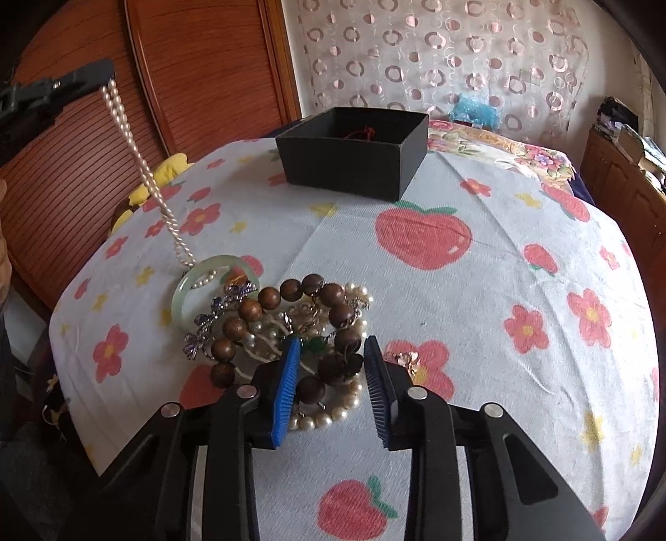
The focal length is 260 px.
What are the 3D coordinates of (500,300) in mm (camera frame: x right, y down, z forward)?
(110, 13, 142)

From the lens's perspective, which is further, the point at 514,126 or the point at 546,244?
the point at 514,126

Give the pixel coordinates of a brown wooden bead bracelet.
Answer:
[249,310]

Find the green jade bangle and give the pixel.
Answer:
(183, 287)

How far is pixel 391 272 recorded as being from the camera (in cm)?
16.9

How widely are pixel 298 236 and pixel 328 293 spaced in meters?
0.09

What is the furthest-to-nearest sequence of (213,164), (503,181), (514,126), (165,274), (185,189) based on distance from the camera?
(514,126) > (213,164) > (185,189) > (503,181) > (165,274)

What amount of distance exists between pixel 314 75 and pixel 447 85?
1.11m

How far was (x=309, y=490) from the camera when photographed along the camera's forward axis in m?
0.09

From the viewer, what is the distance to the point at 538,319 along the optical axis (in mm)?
127

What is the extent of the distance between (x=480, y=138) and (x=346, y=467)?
4.412 feet

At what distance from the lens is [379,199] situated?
0.23 meters

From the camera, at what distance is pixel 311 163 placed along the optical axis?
228 mm

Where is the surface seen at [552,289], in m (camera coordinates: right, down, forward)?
(0.164, 0.007, 0.138)

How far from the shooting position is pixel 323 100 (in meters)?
1.85

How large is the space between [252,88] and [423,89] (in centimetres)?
130.8

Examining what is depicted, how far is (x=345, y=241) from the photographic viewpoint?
7.67 inches

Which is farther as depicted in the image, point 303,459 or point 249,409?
point 303,459

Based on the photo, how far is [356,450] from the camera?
10.3 cm

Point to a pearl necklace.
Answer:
(137,154)

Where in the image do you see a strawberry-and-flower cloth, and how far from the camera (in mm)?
(478,291), 149 mm
